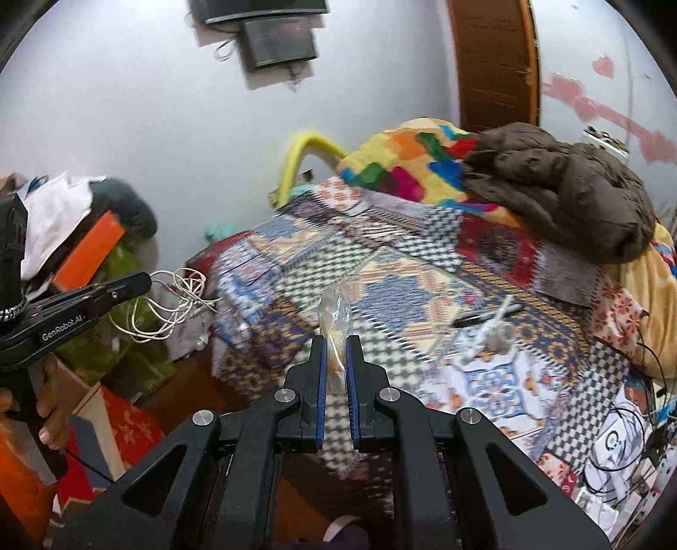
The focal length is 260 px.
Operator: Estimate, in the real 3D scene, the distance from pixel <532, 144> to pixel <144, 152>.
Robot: About 139.5 centimetres apart.
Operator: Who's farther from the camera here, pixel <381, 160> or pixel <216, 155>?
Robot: The farther one is pixel <216, 155>.
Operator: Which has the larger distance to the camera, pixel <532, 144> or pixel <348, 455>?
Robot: The more distant is pixel <532, 144>.
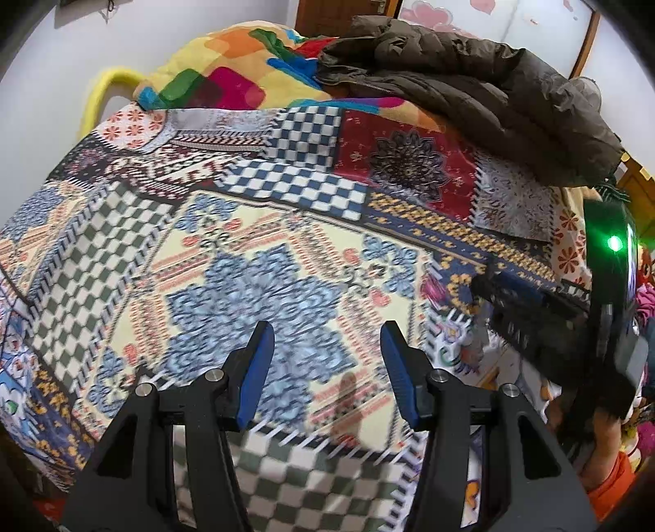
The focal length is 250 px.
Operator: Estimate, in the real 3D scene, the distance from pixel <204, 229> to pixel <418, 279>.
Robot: About 18.7 centimetres apart.
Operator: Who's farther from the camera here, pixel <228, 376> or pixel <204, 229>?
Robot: The farther one is pixel <204, 229>.
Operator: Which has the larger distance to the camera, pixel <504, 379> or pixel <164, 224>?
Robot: The more distant is pixel <164, 224>.
